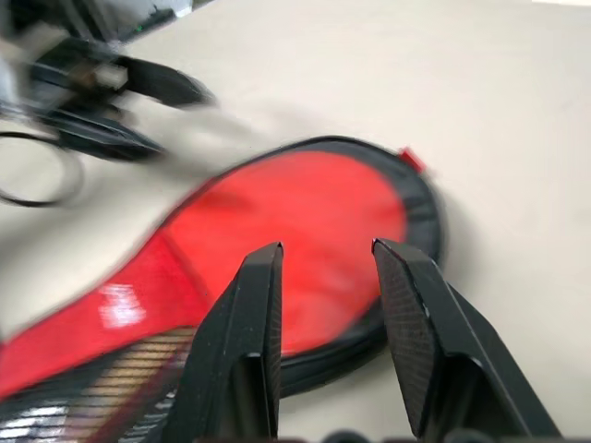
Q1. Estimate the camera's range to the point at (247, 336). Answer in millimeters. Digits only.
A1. 64

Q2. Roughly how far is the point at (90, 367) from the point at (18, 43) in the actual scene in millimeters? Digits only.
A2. 192

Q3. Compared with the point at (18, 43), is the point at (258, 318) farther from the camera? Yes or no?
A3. no

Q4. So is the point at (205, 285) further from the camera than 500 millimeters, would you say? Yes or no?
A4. no

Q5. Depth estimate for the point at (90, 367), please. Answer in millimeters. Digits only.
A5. 186

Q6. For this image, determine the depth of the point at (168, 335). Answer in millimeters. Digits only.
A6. 191

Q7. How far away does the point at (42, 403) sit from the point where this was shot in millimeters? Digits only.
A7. 179

